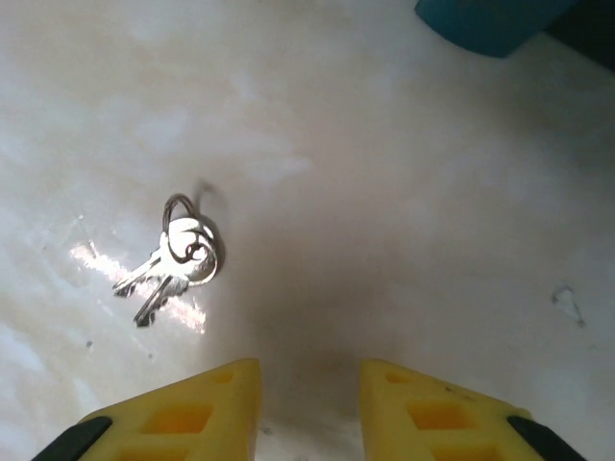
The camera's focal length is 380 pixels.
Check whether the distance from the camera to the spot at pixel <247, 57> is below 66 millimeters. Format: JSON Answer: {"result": false}
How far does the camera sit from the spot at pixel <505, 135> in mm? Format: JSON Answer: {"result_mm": 90}
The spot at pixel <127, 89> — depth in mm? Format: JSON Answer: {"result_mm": 91}
